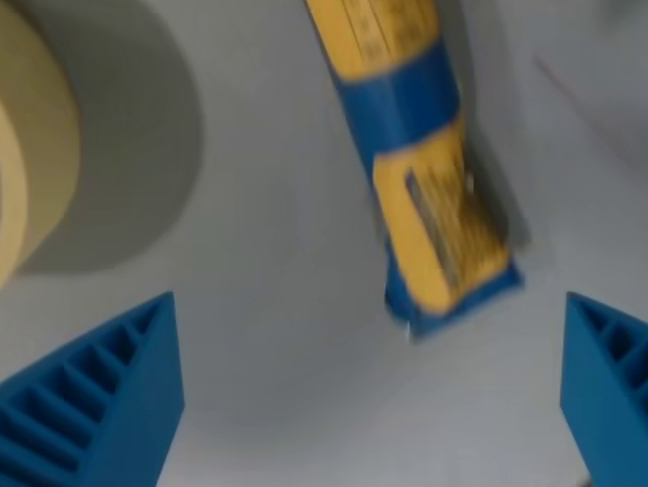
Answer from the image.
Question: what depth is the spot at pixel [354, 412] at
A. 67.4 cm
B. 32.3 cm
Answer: B

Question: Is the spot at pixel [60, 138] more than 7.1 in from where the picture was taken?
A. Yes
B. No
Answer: A

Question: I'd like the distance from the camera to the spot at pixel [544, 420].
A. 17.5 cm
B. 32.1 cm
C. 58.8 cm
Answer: B

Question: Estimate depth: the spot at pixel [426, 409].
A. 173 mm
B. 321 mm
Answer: B

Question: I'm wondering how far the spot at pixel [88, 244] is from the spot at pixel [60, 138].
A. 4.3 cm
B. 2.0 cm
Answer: A

